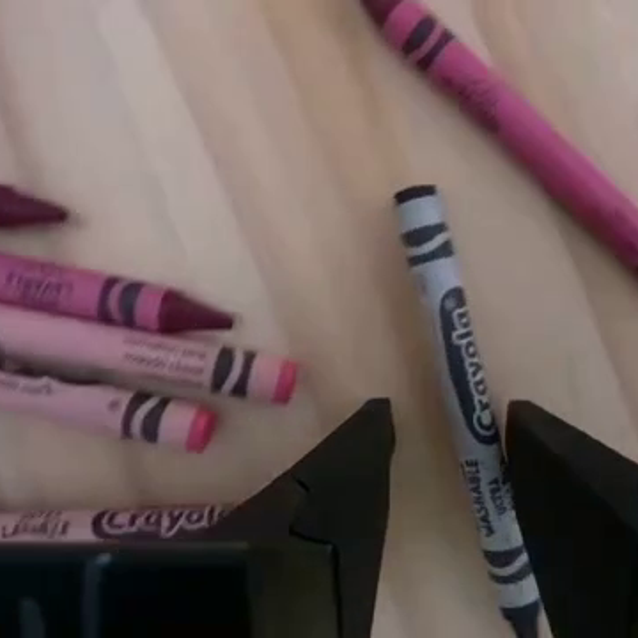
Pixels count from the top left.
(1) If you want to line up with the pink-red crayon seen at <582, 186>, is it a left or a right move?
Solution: From what I can see, right.
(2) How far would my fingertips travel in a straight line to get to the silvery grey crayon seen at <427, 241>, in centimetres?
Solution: It measures 3 centimetres.
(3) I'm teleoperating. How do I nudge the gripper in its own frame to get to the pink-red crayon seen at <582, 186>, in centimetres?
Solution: Move the gripper 2 centimetres right, 4 centimetres up and 1 centimetre forward.
